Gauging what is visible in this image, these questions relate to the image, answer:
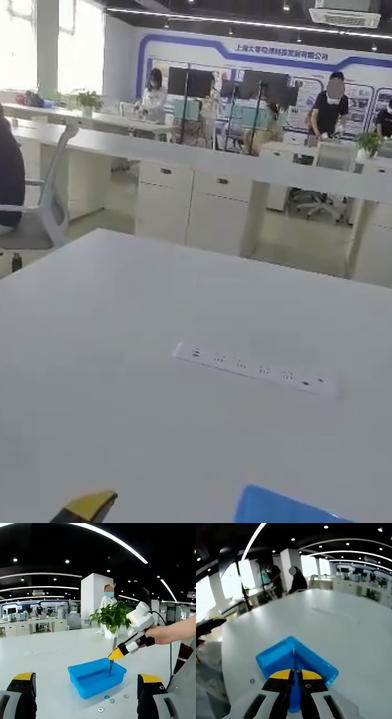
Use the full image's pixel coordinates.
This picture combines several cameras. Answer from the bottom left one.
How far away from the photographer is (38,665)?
34.3cm

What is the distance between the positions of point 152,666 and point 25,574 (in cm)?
419.2

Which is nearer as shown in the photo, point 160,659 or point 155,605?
point 160,659

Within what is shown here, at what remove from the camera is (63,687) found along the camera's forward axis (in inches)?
9.37

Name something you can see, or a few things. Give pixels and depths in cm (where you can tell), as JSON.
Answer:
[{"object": "tweezers", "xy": [110, 667]}, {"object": "potted plant", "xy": [113, 617], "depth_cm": 71.9}, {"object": "blue container", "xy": [95, 678], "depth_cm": 30.2}]

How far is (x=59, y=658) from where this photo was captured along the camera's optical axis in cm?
43.9

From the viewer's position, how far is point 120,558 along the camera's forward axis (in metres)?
2.33

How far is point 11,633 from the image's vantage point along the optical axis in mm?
1677

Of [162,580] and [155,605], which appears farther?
[155,605]

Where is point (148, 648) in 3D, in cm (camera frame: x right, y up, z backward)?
(37.0, -19.2, -59.4)

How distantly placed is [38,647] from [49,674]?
33.5 centimetres

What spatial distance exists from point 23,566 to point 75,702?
3613 millimetres

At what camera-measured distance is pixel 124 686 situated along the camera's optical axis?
259mm

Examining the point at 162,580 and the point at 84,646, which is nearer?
the point at 84,646

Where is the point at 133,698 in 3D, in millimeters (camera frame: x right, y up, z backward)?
(115, -225, -198)

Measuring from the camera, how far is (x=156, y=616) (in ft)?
17.03

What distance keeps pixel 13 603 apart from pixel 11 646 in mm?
5280

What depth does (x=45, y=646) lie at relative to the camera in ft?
1.90
